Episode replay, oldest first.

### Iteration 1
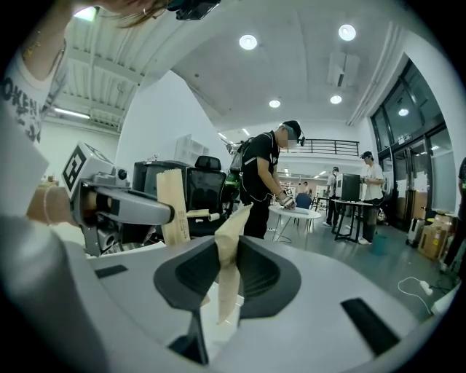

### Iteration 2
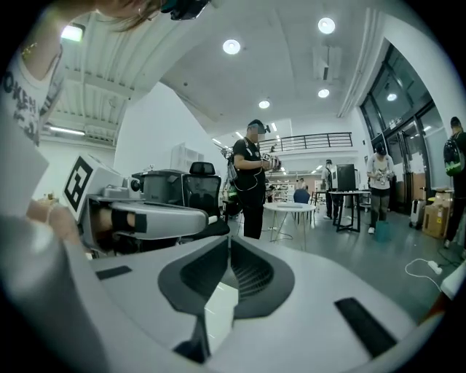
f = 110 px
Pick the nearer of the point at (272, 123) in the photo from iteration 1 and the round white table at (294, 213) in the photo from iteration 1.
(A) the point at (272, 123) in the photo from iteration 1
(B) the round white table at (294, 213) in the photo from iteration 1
B
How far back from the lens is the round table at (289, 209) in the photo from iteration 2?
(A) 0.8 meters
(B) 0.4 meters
A
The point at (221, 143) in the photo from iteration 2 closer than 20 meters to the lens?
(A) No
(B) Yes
B
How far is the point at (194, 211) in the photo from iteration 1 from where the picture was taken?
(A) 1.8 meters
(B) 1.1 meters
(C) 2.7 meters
B
